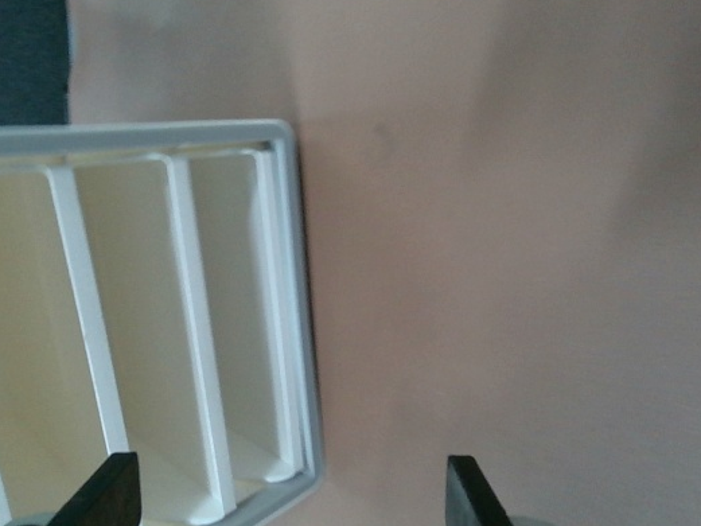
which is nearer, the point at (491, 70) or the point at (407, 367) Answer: the point at (491, 70)
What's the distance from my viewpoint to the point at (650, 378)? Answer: about 233 mm
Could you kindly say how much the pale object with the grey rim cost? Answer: I'm sorry, but I can't tell its price from the photo.
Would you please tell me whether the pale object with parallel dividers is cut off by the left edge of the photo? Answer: Yes, it extends past the left edge of the photo.
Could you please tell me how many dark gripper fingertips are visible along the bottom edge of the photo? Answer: There are two dark gripper fingertips along the bottom edge.
